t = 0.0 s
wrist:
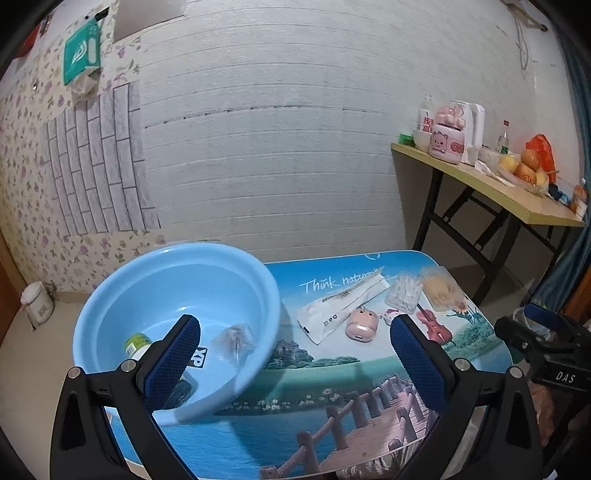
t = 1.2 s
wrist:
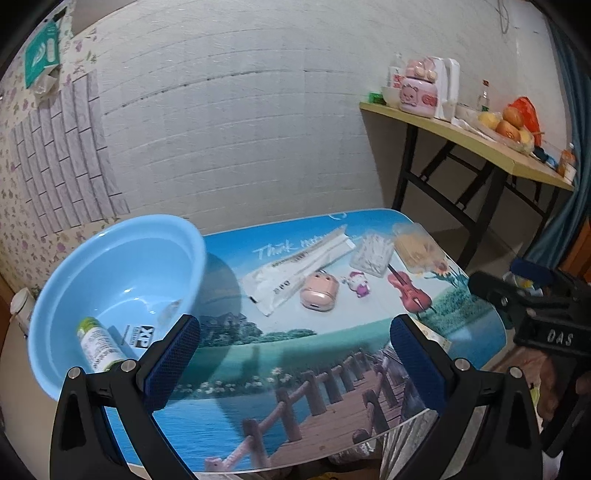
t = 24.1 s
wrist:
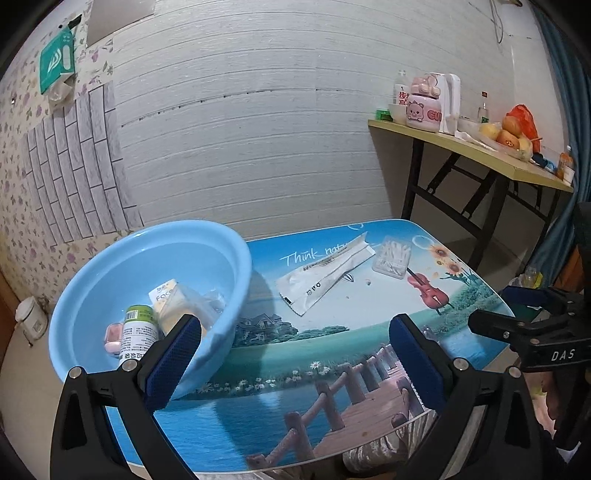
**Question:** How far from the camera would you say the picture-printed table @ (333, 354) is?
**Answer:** 222 mm

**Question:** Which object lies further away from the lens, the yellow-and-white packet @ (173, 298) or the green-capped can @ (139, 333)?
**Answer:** the yellow-and-white packet

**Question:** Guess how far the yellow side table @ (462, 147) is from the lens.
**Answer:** 359 mm

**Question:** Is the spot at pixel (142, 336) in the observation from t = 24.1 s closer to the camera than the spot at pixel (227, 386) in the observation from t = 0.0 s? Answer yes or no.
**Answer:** no

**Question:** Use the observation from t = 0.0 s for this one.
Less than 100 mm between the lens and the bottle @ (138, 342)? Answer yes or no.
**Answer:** no

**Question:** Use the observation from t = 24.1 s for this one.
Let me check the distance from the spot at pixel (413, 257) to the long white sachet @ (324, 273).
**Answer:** 173 mm

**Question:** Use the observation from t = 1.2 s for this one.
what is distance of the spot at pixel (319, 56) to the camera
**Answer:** 524 mm

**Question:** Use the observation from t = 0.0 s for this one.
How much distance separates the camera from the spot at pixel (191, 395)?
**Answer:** 206 mm

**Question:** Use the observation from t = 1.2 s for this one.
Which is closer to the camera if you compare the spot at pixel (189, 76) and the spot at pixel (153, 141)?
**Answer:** the spot at pixel (189, 76)

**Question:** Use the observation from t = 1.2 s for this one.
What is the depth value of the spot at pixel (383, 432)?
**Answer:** 144 mm

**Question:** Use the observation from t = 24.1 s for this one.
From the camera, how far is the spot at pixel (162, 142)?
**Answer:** 607 mm

